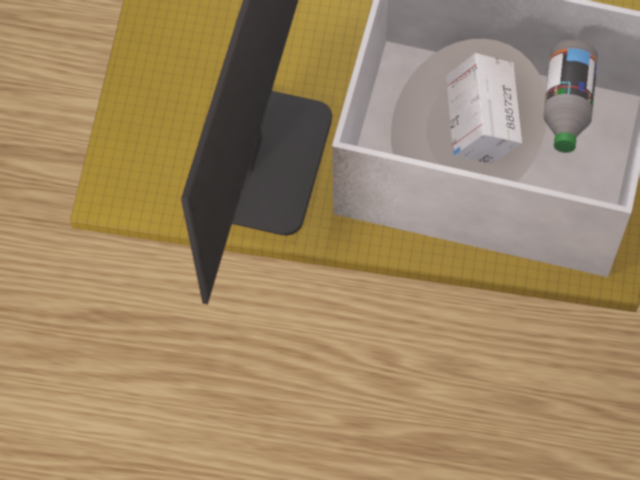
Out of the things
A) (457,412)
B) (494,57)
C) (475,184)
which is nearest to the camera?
(475,184)

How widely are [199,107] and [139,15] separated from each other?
184 mm

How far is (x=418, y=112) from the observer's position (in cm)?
254.4

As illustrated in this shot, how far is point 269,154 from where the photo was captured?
8.406 ft

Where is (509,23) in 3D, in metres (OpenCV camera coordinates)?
(0.269, -0.308, 2.506)

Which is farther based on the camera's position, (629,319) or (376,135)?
(629,319)

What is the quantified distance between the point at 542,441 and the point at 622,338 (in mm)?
247

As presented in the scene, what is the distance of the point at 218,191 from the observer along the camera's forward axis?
88.57 inches

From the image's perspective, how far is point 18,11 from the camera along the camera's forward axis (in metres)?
3.474

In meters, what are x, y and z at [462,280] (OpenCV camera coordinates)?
(0.202, 0.057, 2.496)

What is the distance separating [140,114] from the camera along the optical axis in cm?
260.2

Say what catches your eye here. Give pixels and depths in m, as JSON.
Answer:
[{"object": "box", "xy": [483, 109], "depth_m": 2.384}]

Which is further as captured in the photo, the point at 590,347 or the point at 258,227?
the point at 590,347

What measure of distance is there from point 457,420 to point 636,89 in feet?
2.626

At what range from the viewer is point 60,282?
3.246 meters

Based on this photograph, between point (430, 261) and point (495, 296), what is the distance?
74.2 cm

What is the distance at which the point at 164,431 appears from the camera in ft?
10.269

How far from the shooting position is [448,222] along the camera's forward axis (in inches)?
96.84
